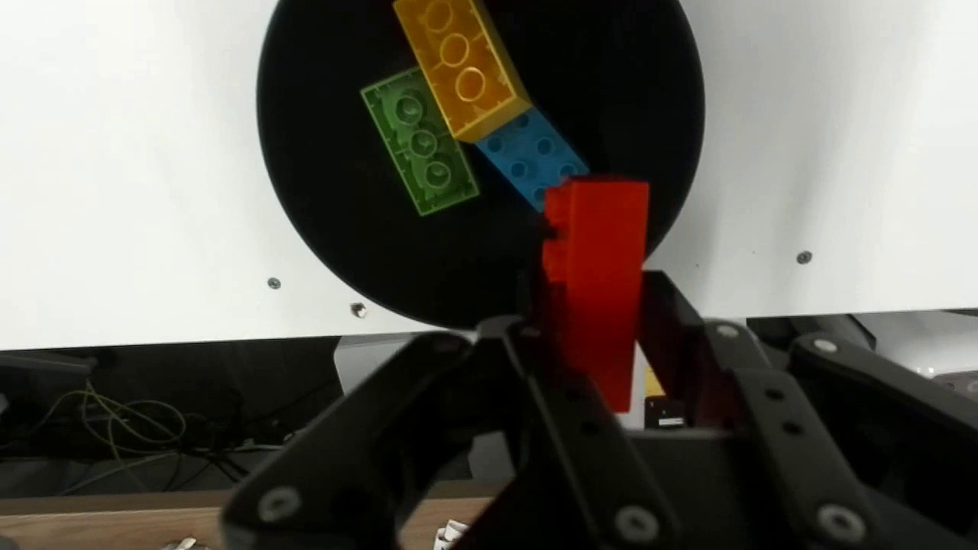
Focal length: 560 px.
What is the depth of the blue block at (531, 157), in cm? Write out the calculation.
Actual span ≈ 3.1 cm
Edge pixels: (506, 180), (559, 133)
Span in pixels = √((559 - 506)² + (180 - 133)²) = 71 px
Depth = focal length × actual span / span in pixels = 560 × 3.1 / 71 = 24.5 cm
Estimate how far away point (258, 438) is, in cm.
148.6
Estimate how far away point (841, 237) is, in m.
0.294
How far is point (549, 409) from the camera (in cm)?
9.2
